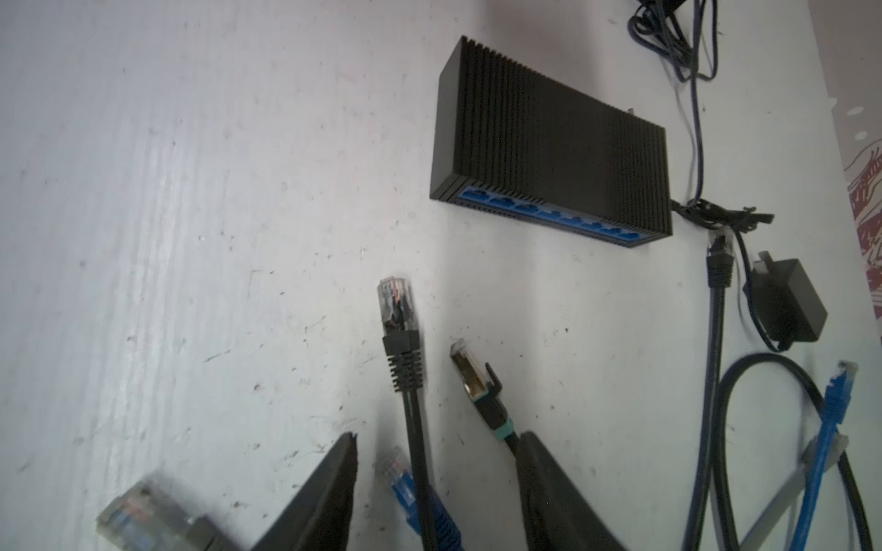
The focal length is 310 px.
Query: Can you tell me if the black network switch at (x=543, y=155) is right or left of the plug at (x=788, y=306) in this shot?
Result: Left.
Query: Against the black network switch at (x=543, y=155) as a reference, what is the depth of the plug at (x=788, y=306) relative to the camera? Answer farther or closer.
Result: Farther.
